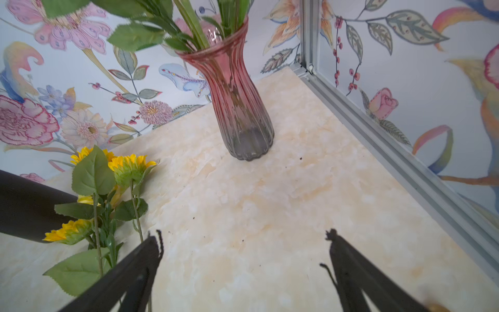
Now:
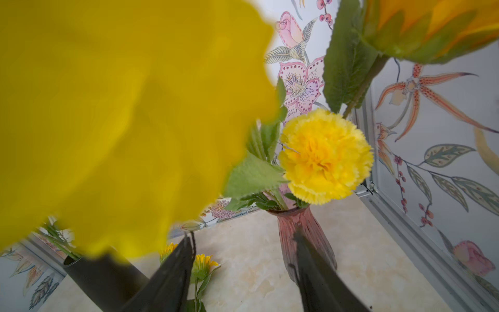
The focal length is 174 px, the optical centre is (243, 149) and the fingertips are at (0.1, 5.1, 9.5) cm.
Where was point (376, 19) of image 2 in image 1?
out of view
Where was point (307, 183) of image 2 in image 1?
out of view
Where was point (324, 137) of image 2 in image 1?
out of view
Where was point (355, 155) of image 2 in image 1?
out of view
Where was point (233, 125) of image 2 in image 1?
out of view
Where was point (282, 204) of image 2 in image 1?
[201, 36]
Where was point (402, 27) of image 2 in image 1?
out of view
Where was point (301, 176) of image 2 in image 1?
out of view
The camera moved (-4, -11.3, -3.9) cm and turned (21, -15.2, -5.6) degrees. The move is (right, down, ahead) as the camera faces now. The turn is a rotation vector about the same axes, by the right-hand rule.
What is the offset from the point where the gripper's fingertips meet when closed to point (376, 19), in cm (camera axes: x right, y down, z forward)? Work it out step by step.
In image 1: out of view, so can't triangulate
Estimated depth ~ 8.9 cm
Right of the camera ~ 6.8 cm
Down from the camera ~ -6.2 cm
From the fingertips = (right, down, depth) - fingertips = (6.8, -6.2, 8.9) - (0.1, 5.1, 9.5) = (6.7, -11.3, -0.6) cm
Is that point where the fingertips would close? no
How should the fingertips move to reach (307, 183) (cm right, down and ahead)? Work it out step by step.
In image 1: out of view, so can't triangulate
Estimated depth ~ 12.7 cm
Right of the camera ~ 4.6 cm
Down from the camera ~ 2.3 cm
From the fingertips = (right, down, depth) - fingertips = (4.6, 2.3, 12.7) - (0.1, 5.1, 9.5) = (4.5, -2.8, 3.2) cm
Is that point where the fingertips would close? no
